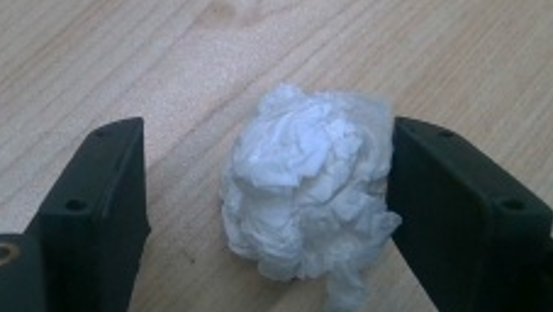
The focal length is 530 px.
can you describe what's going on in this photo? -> a crumpled wad of thin white paper or tissue sits between two dark gripper fingers. it's on a pale wood-grain surface, with a clear gap on the left side. nothing else stands out around it.
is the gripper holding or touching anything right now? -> the right finger looks to be up against the crumpled white paper, but the left finger is clear of it, so it isn't gripped.
For this image, determine the depth of the crumpled white paper ball seen at 310,179. Report lengths in cm. Leave out the unit. -> 8.6
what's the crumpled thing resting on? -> it's resting on a light wood-grain surface.
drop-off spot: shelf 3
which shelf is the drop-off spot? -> the drop-off spot is shelf 3.
